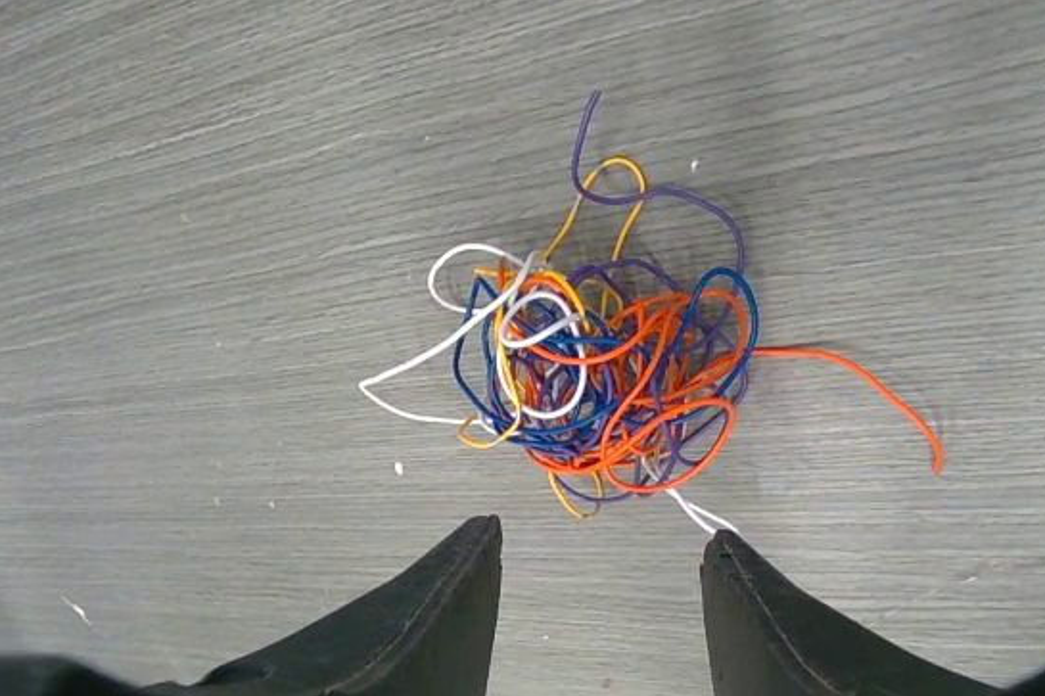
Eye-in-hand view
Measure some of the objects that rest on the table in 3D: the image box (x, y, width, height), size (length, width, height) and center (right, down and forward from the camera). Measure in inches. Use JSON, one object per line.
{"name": "tangled colorful string", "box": [359, 94, 584, 439], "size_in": [6.2, 5.1, 2.2], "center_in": [1.1, 0.9, 9.4]}

